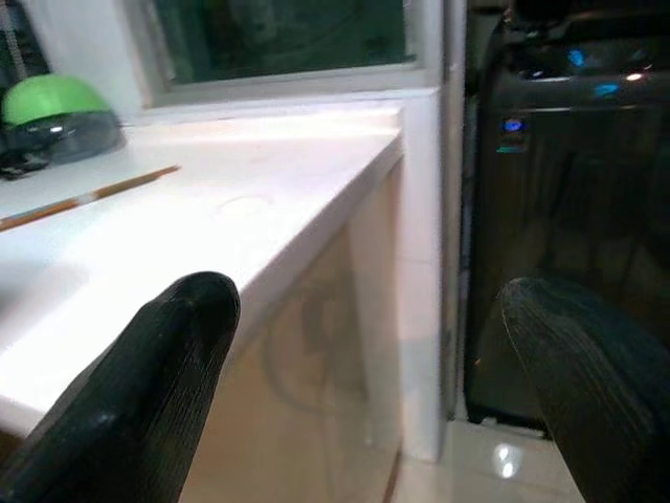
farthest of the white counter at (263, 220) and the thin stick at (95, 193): the thin stick
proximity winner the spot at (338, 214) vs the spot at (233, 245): the spot at (233, 245)
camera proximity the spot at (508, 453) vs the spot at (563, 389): the spot at (563, 389)
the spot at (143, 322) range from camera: 8 cm
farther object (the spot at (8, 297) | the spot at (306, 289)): the spot at (306, 289)
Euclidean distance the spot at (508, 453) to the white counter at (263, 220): 90 cm
